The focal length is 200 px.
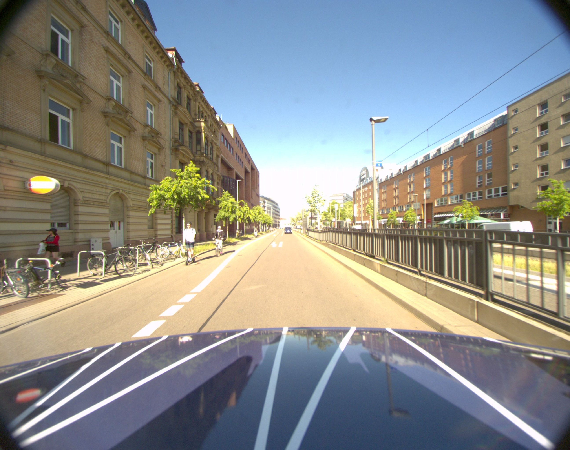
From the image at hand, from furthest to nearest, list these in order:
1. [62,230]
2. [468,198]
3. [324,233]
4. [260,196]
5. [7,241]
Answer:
[260,196]
[468,198]
[324,233]
[62,230]
[7,241]

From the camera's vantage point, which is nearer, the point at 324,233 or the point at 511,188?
the point at 324,233

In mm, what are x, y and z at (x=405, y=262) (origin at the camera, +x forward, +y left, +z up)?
(4580, -2736, -814)

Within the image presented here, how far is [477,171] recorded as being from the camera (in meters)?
36.2

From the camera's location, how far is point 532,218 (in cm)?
2850

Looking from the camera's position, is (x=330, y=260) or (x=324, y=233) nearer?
(x=330, y=260)

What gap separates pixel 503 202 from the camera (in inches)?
1249

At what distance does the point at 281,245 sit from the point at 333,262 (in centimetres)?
957

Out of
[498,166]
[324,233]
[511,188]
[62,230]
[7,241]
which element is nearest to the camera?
[7,241]

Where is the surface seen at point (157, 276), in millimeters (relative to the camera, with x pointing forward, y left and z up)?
(7688, 4955, -1894)

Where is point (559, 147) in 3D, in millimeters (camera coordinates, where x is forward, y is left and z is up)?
(24623, -33653, 9828)

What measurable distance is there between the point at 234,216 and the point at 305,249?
1132 centimetres

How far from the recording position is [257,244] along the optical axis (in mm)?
20970

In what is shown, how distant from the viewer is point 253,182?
63.6 meters

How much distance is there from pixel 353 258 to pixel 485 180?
140ft

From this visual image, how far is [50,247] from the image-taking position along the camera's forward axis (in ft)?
25.0

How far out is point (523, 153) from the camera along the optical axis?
2846cm

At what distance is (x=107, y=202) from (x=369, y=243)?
554 inches

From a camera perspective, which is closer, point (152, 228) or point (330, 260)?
point (330, 260)

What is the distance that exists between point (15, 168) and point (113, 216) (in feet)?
16.2

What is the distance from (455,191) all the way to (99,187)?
54.1 metres

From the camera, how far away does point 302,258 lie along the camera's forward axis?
1052cm

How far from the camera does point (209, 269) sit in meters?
8.52
